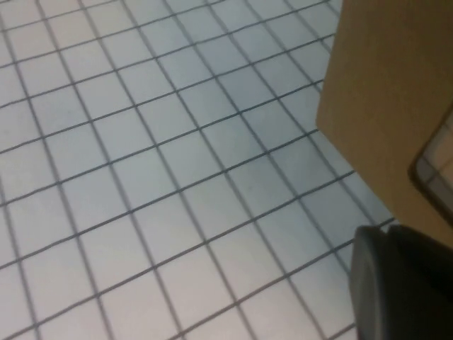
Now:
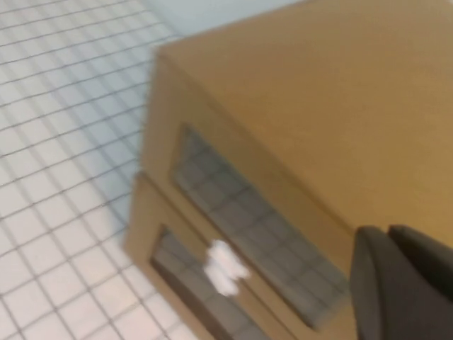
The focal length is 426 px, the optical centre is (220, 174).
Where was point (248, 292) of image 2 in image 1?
out of view
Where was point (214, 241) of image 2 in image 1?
out of view
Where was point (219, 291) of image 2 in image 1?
out of view
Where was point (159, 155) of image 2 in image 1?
out of view
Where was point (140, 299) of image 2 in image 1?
hidden
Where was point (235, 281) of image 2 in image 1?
out of view
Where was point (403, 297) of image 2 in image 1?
on the gripper
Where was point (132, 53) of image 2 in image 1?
out of view
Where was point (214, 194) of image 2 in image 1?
out of view
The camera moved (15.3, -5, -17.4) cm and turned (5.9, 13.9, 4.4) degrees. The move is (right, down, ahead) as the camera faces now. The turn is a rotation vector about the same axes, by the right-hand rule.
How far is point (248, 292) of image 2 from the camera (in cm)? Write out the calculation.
Match in image 1: out of view, so can't triangulate
Depth ≈ 37.1 cm
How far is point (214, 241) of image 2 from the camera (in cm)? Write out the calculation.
Match in image 1: out of view, so can't triangulate
Depth ≈ 37.8 cm
